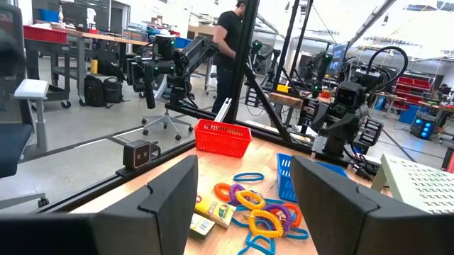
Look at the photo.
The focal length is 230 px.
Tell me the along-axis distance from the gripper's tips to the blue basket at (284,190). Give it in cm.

Approx. 28.3 centimetres.

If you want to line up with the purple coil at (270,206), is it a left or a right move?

My answer: right.

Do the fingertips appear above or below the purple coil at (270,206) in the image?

The fingertips appear above the purple coil at (270,206) in the image.

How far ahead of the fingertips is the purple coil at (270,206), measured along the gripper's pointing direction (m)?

The purple coil at (270,206): 0.216 metres.

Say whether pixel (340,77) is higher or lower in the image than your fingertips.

Pixel (340,77) is higher in the image.

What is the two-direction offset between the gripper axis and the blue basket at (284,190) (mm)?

Move the gripper 104 millimetres to the right and 221 millimetres down.

